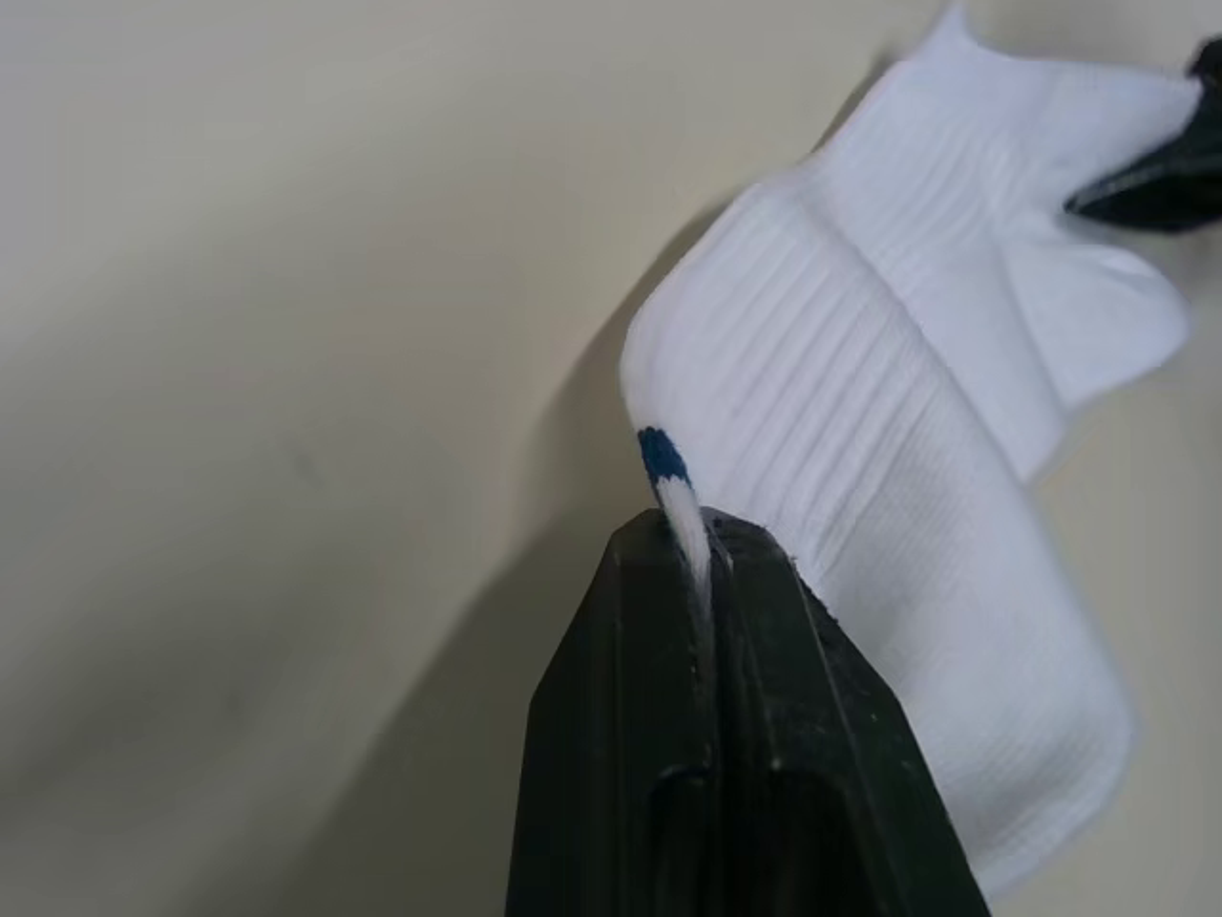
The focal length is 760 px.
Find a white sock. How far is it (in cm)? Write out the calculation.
Pixel: (808, 405)
Opposite edges: (678, 266), (1103, 802)
Apparent size = √((1103 - 678)² + (802 - 266)²) = 684 px
Real size ≈ 9.5 cm
Depth = focal length × real size / apparent size = 760 × 9.5 / 684 = 10.6 cm
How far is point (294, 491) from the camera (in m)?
0.093
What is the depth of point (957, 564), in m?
0.108
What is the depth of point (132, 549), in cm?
8.4
